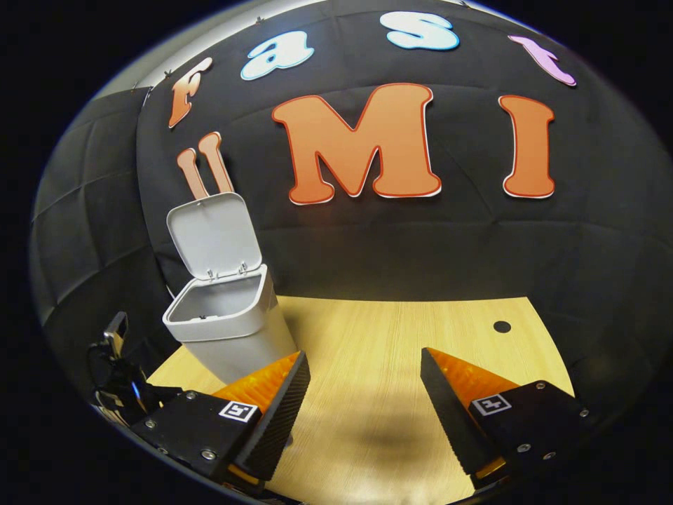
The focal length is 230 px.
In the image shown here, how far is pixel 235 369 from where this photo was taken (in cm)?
38.2

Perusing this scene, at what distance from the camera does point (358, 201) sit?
0.499m

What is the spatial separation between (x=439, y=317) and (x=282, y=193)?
22.62 inches

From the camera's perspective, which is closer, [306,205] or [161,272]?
[306,205]

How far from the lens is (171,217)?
0.389 metres

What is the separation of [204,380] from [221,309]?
0.858 feet

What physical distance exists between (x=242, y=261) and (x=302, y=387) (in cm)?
40.6

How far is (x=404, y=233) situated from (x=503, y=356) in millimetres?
436

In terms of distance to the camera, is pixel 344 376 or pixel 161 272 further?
pixel 161 272

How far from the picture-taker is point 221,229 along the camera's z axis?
1.411 feet

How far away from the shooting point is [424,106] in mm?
335

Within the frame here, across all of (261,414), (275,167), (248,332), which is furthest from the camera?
(275,167)

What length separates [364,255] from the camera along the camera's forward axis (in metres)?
0.587

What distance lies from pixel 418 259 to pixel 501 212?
0.254 meters

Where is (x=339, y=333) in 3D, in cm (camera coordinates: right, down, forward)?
(0.6, 25.8, 60.1)

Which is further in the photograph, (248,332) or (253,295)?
(253,295)

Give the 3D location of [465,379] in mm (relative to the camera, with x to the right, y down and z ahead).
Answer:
(64, 73, 83)

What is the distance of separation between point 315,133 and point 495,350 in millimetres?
720

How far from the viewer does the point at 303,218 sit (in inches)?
22.34

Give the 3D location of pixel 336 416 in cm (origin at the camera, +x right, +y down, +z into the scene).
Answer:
(-1.1, 38.2, 35.3)

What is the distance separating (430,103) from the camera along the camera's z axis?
12.98 inches

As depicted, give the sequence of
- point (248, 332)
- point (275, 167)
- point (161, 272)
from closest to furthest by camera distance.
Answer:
1. point (248, 332)
2. point (275, 167)
3. point (161, 272)

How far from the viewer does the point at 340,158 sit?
17.75 inches
